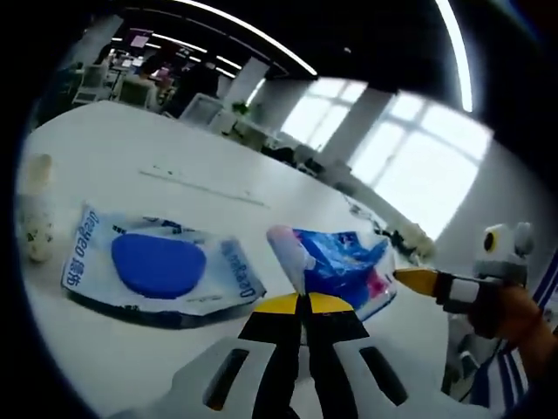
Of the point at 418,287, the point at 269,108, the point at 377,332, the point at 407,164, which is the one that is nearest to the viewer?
the point at 418,287

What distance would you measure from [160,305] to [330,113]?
3853 mm

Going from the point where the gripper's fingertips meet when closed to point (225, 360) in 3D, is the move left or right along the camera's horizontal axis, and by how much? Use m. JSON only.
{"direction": "left", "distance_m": 0.022}

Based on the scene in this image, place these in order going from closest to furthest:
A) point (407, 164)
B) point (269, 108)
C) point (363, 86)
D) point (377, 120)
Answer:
1. point (407, 164)
2. point (377, 120)
3. point (363, 86)
4. point (269, 108)

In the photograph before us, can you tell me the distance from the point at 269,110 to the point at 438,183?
4693 mm

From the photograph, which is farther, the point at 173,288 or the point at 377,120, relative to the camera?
the point at 377,120

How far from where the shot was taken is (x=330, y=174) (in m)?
2.22

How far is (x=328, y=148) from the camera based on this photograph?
10.256 ft

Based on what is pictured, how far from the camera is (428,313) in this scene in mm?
423

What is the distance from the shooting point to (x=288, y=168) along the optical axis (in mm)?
1059

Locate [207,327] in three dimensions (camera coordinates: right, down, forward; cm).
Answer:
(-8.2, 10.2, 13.2)

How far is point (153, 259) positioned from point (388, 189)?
2.57m

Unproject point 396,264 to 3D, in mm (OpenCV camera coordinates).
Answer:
(408, 201, 670)

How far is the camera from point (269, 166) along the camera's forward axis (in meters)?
0.82

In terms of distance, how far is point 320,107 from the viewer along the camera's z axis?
11.324ft

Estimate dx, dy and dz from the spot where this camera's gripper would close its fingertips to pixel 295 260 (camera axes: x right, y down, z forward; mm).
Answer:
(1, -18, 4)

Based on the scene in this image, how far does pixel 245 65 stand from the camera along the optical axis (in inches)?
151.76

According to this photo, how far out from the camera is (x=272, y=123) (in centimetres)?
450.9

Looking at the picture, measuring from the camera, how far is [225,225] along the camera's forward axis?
0.28 meters

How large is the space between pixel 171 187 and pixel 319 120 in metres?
3.73

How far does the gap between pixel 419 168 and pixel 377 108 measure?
1.31 metres

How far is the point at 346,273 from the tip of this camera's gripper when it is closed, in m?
0.04

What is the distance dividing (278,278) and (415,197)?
232.6 centimetres

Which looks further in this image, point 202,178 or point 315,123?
point 315,123

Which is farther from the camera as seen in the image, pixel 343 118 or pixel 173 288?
pixel 343 118

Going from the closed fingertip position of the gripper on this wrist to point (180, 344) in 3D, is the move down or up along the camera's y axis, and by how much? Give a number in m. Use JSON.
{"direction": "down", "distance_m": 0.055}

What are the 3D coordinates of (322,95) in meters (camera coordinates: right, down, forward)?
(0.548, -2.664, 3.494)
